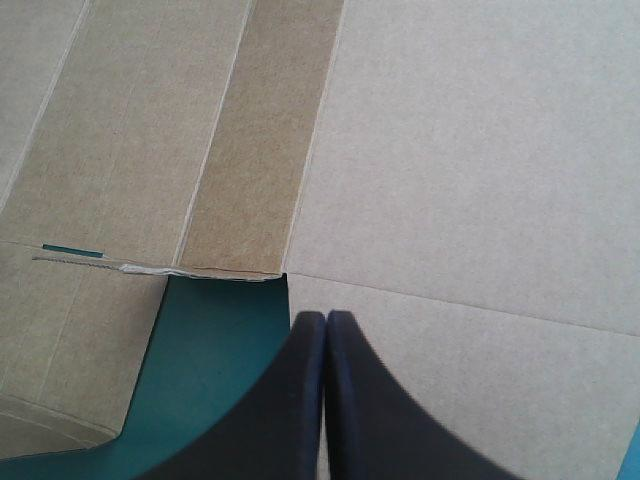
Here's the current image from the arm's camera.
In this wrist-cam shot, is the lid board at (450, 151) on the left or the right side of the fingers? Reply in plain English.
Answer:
With respect to the fingers, the lid board at (450, 151) is located on the right.
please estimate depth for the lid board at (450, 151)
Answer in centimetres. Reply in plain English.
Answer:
Looking through the camera, the lid board at (450, 151) is about 28.4 cm away.
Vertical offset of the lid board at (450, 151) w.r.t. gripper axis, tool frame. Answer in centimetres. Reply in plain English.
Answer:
The TCP, moving up or down in the tool frame to center on the lid board at (450, 151), needs to go 0.8 cm up.
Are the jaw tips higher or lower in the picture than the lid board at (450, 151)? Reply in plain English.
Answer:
In the picture, the jaw tips appear lower than the lid board at (450, 151).
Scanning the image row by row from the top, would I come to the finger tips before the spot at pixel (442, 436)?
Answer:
Yes.
